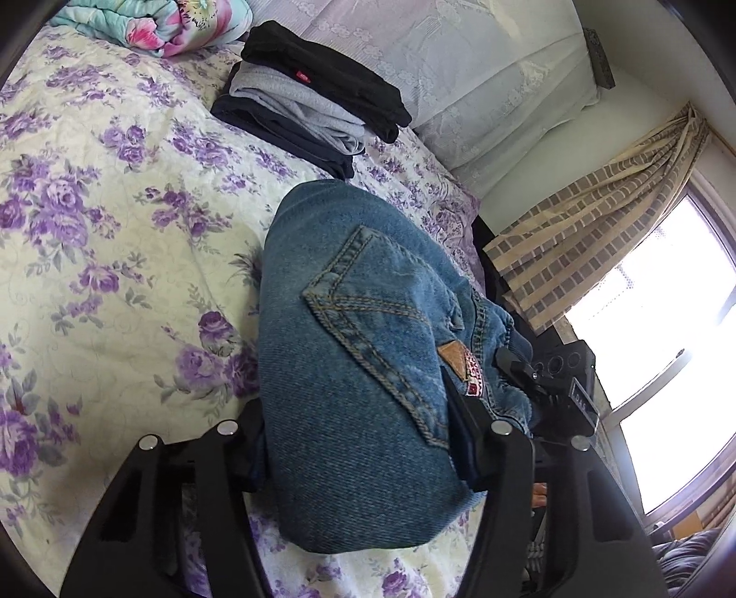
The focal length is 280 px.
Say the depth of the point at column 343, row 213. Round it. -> 0.13 m
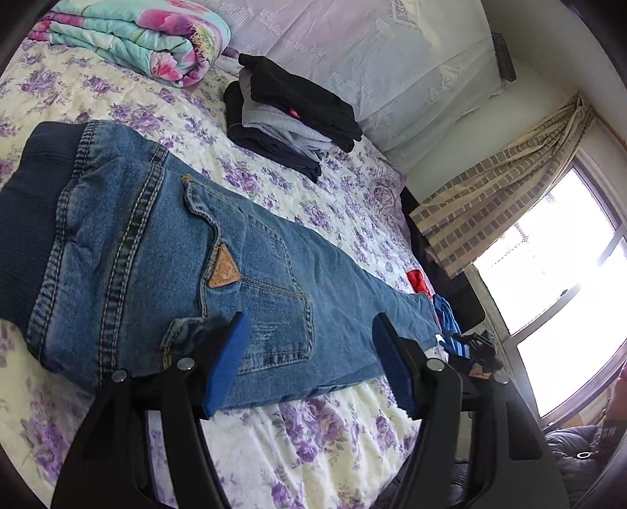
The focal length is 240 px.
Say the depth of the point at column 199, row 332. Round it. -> 0.10 m
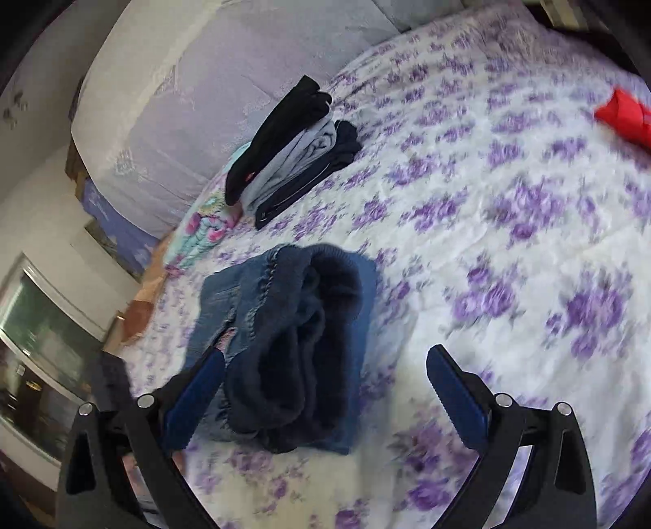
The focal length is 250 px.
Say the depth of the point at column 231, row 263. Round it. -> 0.47 m
